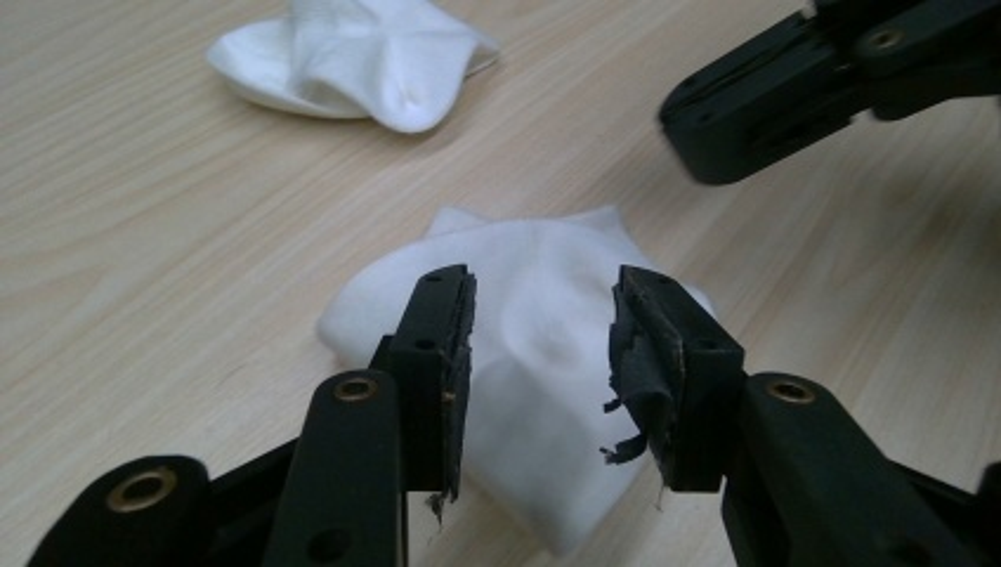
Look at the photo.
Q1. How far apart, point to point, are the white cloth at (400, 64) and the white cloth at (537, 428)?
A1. 15.3 cm.

